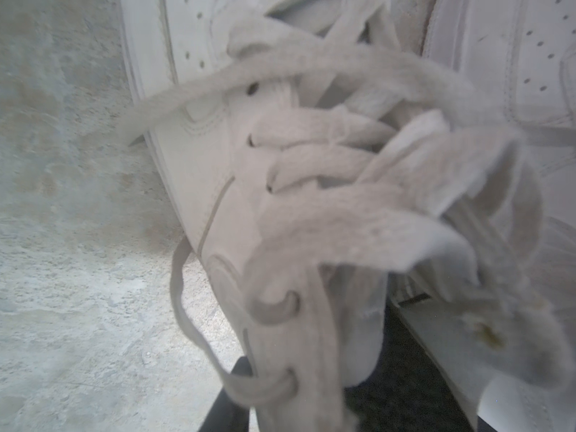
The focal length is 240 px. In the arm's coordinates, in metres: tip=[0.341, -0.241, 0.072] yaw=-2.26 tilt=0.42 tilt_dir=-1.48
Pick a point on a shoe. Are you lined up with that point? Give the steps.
Shoe: pixel (547, 56)
Where the gripper would land: (251, 299)
Error right in the image ≈ 0.119 m
Error up in the image ≈ 0.115 m
Image right, in the arm's axes = (cos(yaw), sin(yaw)) = (cos(-2.26), sin(-2.26)) = (-0.636, -0.772)
Image up, in the arm's axes = (-sin(yaw), cos(yaw)) = (0.772, -0.636)
Move = error right × image right + error up × image up = 0.119 × (-0.636, -0.772) + 0.115 × (0.772, -0.636) = (0.013, -0.165) m
Target = tip + move = (0.341, -0.241) + (0.013, -0.165) = (0.354, -0.406) m
Length of the move = √(0.013² + (-0.165)²) = 0.166 m
Lined up (within 0.02 m)? 0.166 ≥ 0.02, so no
